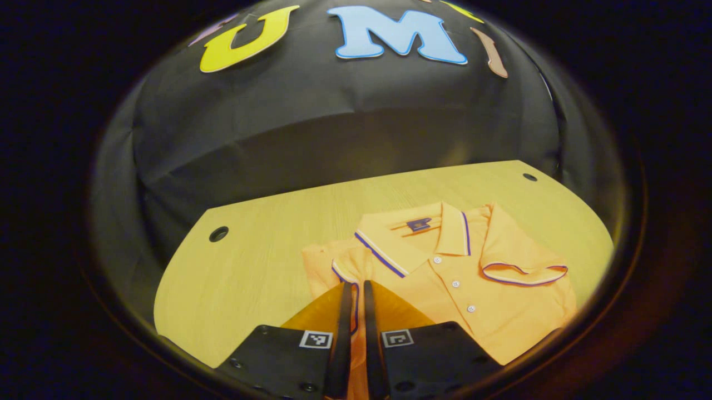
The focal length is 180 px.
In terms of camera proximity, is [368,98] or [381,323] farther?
[368,98]

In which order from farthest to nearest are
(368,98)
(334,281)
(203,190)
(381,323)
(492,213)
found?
(203,190), (368,98), (492,213), (334,281), (381,323)

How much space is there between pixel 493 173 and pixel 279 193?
0.593 m

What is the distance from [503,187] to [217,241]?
652 mm

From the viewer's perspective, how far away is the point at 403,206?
313mm

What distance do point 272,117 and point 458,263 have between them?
46.4 cm

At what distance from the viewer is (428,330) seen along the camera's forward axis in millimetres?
61

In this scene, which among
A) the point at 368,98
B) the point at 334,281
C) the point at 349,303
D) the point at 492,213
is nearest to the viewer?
the point at 349,303

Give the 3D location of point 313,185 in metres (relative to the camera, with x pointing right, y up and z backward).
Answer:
(-0.106, 0.056, -0.435)

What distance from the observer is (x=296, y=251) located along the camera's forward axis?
248 millimetres

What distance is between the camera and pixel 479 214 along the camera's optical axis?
247mm

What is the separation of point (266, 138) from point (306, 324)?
0.415 meters

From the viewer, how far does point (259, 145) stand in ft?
1.173

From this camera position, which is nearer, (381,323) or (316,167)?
(381,323)

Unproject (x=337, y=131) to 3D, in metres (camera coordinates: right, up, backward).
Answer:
(-0.039, 0.184, -0.362)

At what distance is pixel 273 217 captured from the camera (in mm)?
332

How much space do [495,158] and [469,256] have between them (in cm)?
48.0

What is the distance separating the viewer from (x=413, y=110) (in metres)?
0.343

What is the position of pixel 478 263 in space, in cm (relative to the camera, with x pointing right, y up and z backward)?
(15.6, -8.5, -17.5)

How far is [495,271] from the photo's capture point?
15.2cm

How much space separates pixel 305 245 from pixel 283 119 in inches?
12.14

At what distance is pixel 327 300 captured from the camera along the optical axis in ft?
0.353
